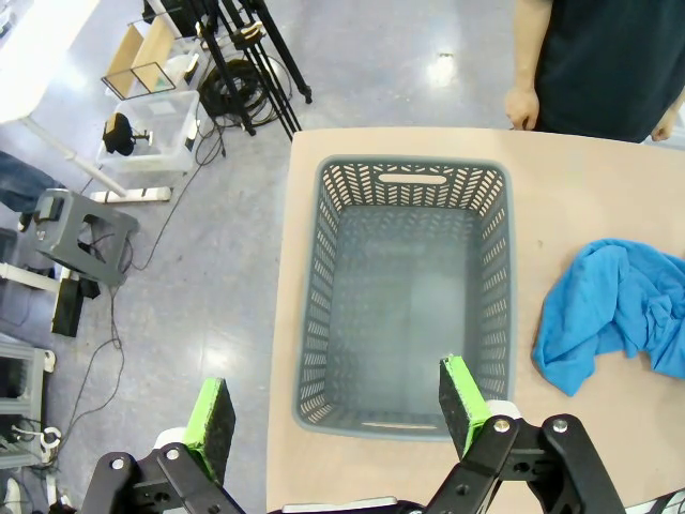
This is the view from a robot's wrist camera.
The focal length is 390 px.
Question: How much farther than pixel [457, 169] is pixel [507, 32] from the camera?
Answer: about 1.193 meters

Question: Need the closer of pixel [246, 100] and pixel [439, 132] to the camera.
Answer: pixel [439, 132]

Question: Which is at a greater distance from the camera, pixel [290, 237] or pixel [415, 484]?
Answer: pixel [290, 237]

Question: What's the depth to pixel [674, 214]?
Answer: about 0.475 meters

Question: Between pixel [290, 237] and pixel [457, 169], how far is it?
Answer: about 0.255 meters

